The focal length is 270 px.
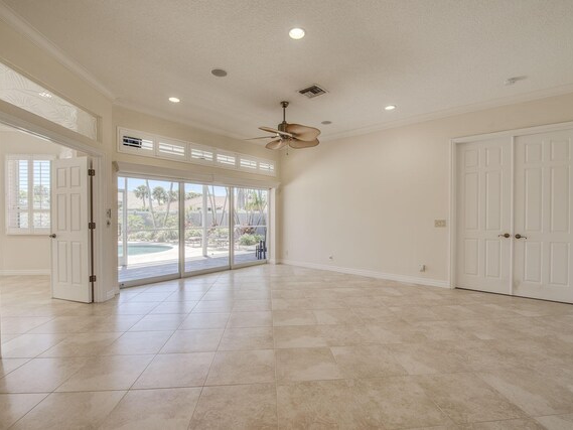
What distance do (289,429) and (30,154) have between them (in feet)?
25.9

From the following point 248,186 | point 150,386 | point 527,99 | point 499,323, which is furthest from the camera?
point 248,186

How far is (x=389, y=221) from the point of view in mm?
5487

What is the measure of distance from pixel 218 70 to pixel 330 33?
1530 mm

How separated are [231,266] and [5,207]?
5164 millimetres

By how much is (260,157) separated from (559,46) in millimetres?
5412

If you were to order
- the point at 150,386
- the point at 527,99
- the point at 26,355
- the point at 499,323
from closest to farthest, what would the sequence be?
the point at 150,386 → the point at 26,355 → the point at 499,323 → the point at 527,99

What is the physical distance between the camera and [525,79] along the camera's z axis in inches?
145

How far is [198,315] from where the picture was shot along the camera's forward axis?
11.7 ft

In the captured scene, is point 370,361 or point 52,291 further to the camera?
point 52,291

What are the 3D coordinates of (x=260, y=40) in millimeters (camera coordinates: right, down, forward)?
(-279, -1874, 2893)

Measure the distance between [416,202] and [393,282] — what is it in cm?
162

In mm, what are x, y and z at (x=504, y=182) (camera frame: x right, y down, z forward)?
(3609, -535, 4421)

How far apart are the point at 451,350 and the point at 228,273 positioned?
4.54 m

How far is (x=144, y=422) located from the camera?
5.76 feet

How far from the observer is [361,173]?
588 cm

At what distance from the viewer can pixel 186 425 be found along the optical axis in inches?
67.9

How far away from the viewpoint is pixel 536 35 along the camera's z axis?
279 centimetres

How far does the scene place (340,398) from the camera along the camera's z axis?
6.47 feet

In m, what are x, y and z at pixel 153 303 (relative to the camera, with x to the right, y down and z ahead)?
(-2.00, 1.34, 4.08)

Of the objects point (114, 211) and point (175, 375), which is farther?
point (114, 211)

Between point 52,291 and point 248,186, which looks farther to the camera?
point 248,186

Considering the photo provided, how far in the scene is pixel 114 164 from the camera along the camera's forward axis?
446cm
